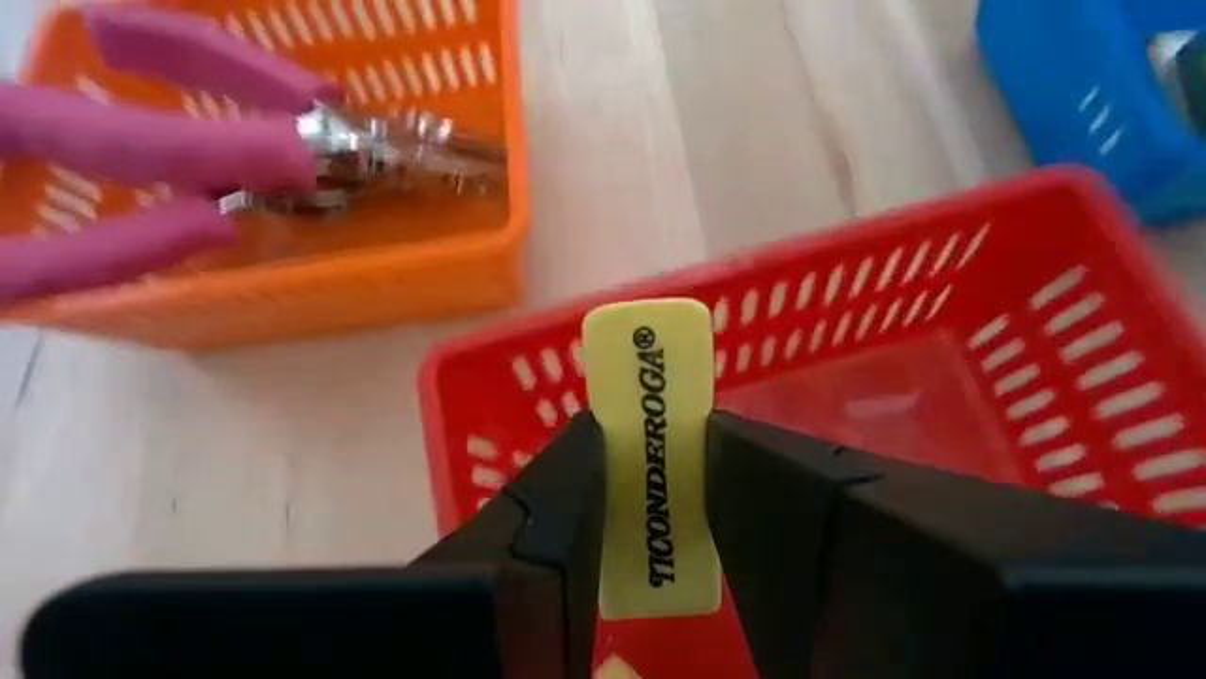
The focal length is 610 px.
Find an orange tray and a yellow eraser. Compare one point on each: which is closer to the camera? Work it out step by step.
Orange tray: at (411, 261), depth ≈ 14.4 cm
Yellow eraser: at (647, 338), depth ≈ 9.8 cm
Compare the depths: 9.8 < 14.4
Answer: yellow eraser
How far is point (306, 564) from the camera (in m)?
0.176
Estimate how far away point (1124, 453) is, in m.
0.139
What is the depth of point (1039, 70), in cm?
17.9
